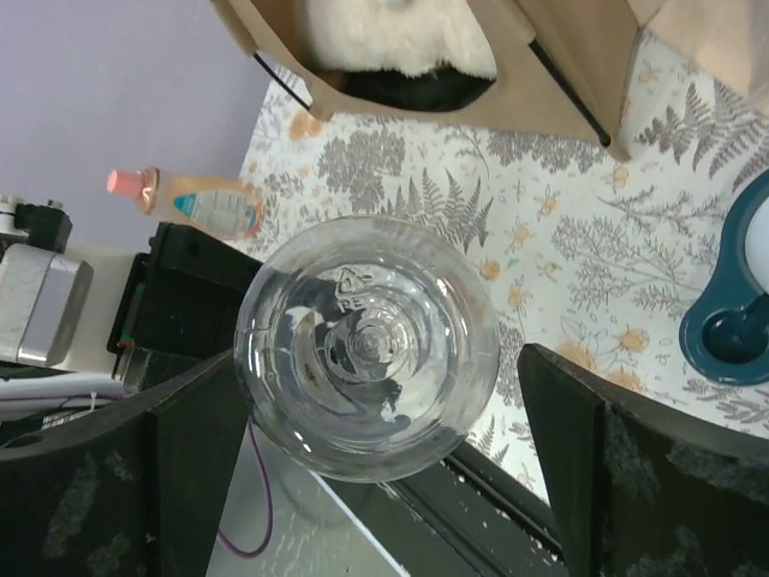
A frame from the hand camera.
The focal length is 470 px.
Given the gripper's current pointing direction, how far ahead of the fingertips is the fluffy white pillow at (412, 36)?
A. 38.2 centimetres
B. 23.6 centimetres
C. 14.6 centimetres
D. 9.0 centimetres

A

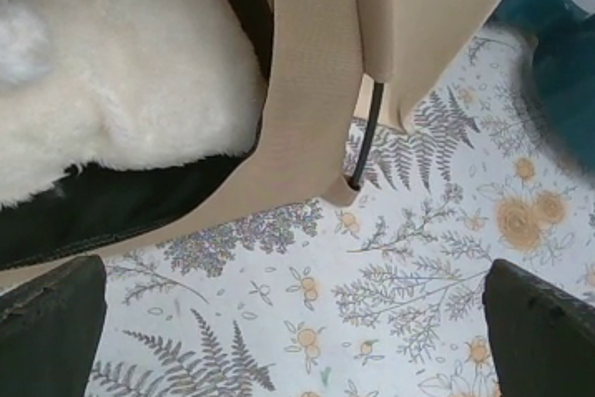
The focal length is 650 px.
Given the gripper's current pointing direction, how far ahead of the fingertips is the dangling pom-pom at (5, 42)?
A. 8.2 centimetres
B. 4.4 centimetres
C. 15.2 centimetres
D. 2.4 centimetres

C

